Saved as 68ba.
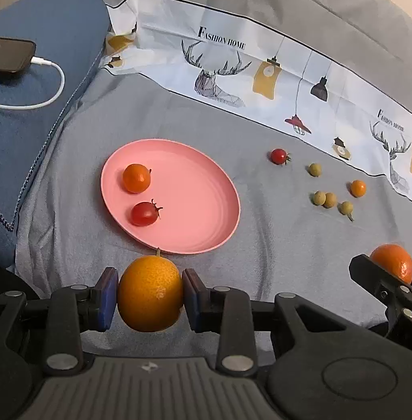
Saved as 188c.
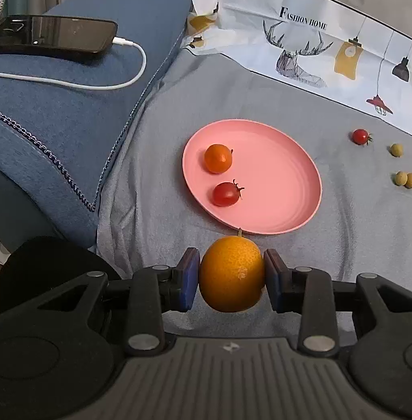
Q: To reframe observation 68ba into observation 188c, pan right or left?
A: left
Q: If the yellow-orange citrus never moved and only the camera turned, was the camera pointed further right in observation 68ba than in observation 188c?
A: yes
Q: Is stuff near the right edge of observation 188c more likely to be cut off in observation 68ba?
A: no
